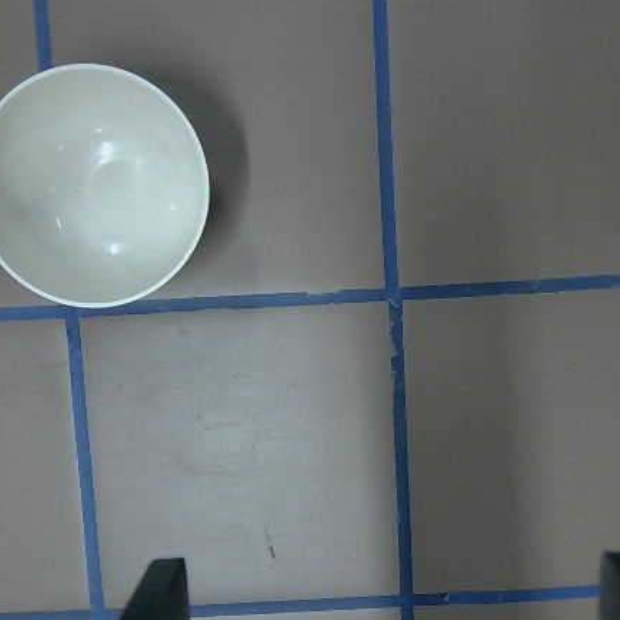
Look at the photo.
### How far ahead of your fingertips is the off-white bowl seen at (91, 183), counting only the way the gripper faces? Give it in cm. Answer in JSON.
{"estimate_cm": 34.0}

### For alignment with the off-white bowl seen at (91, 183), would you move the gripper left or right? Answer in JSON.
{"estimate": "left"}

